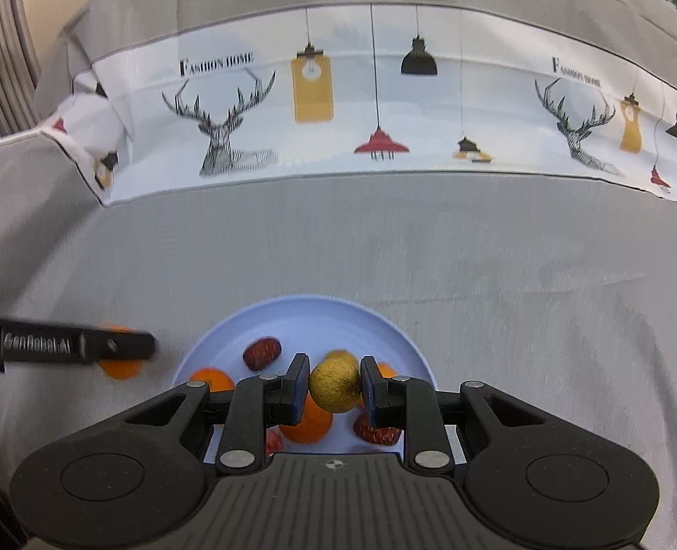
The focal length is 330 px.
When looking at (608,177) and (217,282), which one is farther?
(608,177)

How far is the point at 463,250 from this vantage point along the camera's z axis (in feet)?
1.09

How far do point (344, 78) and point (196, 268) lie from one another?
1.184 ft

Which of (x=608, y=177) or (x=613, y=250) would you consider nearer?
(x=613, y=250)

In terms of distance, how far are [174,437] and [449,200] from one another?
391mm

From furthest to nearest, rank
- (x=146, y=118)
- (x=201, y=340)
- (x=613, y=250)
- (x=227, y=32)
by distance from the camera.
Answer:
(x=146, y=118)
(x=227, y=32)
(x=613, y=250)
(x=201, y=340)

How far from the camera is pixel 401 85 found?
45.4 cm

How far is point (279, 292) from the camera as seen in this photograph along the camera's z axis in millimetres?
314

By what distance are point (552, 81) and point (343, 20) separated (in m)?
0.36

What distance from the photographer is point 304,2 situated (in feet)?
1.25

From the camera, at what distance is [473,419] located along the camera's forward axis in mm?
75

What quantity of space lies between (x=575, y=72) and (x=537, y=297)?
1.484 feet

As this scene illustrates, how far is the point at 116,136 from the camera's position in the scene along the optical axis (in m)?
0.45

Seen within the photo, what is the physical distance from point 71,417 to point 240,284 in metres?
0.23

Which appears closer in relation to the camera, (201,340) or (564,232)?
(201,340)

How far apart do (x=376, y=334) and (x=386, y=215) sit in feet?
0.54

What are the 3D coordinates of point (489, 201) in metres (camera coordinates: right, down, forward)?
(0.191, -0.094, 0.383)

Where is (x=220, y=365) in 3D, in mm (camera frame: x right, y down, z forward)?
(-98, 75, 256)

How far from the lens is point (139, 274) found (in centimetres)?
33.8

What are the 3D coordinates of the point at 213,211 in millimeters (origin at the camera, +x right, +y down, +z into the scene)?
(-161, -84, 403)

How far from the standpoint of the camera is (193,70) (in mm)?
437

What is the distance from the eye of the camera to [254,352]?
0.25m

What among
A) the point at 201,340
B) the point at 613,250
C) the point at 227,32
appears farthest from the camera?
the point at 227,32
